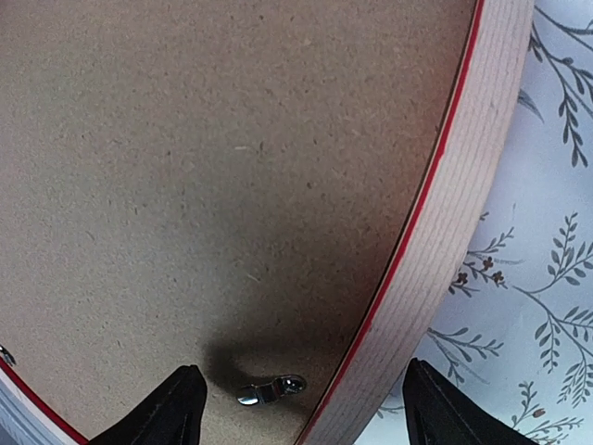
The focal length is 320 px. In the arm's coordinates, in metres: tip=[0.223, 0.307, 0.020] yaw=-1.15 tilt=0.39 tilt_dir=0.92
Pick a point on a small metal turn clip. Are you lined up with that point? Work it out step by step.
Small metal turn clip: at (283, 385)
Going straight down, the gripper lands at: (304, 378)
Gap right in the picture ≈ -0.008 m
Gap up in the picture ≈ -0.004 m
Picture right, in the arm's axes = (cos(yaw), sin(yaw)) = (cos(-1.15), sin(-1.15)) = (0.408, -0.913)
Picture up, in the arm's axes = (-sin(yaw), cos(yaw)) = (0.913, 0.408)
Move = gap right · picture right + gap up · picture up = -0.008 · (0.408, -0.913) + (-0.004) · (0.913, 0.408) = (-0.007, 0.006) m
New position = tip + move = (0.223, 0.307) + (-0.007, 0.006) = (0.216, 0.313) m
Distance to move = √((-0.007)² + 0.006²) = 0.009 m
Lined up (within 0.02 m)? 0.009 < 0.02, so yes
